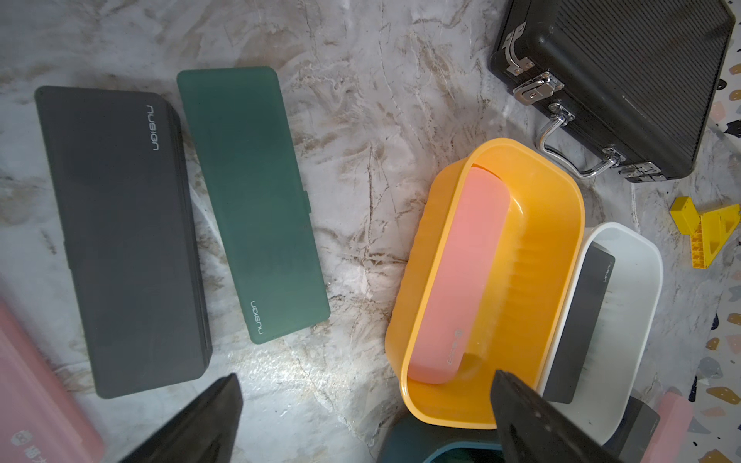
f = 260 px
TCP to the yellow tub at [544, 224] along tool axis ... 209 millimetres
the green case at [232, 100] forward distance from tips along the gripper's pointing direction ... 150 millimetres
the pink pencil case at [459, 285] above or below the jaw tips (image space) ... Above
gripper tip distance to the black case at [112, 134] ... 214 millimetres
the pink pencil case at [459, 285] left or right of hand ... Right
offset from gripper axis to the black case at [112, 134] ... 164 millimetres to the left, then 70 millimetres up
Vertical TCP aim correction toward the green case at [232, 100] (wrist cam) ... Up
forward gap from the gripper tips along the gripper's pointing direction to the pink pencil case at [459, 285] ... 161 millimetres
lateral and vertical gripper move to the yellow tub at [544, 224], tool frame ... 203 millimetres to the right, then 29 millimetres down
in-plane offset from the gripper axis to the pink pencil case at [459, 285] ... 98 millimetres to the right, then 74 millimetres down
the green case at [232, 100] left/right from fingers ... 97 millimetres to the left
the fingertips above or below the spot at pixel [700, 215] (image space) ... Below
